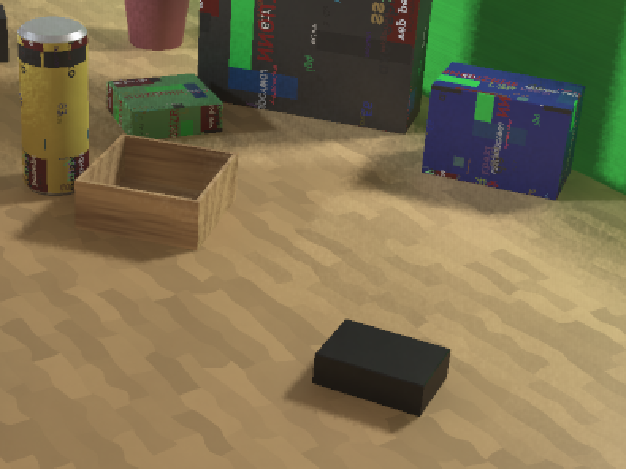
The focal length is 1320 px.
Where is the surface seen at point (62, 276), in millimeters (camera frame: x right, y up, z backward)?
(-178, -30, -934)

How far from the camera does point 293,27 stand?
119.4 cm

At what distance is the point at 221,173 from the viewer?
3.317 ft

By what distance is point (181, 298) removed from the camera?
91.8 cm

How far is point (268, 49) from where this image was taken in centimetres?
121.1

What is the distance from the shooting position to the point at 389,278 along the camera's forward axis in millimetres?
965

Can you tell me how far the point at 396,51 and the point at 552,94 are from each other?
153 mm

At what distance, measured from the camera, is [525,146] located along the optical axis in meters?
1.091

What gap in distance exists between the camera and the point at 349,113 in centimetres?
121.4

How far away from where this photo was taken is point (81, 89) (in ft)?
3.333

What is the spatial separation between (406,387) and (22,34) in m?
0.414

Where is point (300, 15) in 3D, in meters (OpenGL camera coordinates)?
(-0.011, 0.197, -1.187)

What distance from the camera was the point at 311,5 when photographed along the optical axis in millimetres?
1180

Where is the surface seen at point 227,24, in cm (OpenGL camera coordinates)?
(-7.9, 19.3, -121.2)
